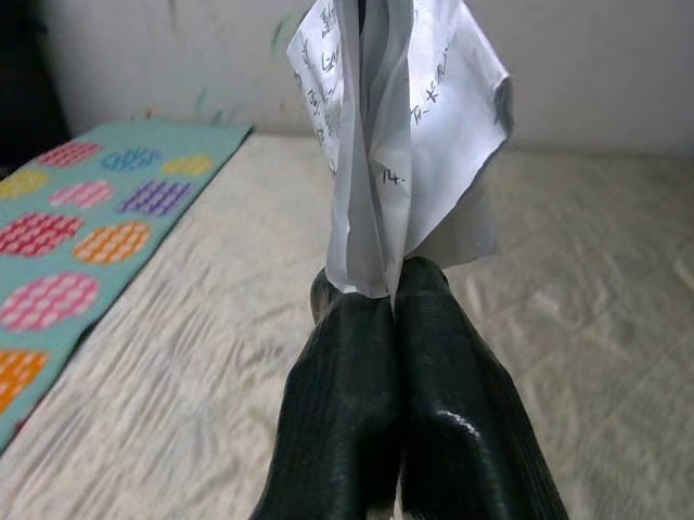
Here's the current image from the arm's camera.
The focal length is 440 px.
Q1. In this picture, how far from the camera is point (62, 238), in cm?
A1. 79 cm.

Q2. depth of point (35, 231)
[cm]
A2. 80 cm.

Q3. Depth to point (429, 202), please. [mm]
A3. 94 mm.

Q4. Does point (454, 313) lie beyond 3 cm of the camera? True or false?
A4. True.

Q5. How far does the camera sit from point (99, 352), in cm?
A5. 58 cm.

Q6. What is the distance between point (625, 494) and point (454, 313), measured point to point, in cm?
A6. 51 cm.

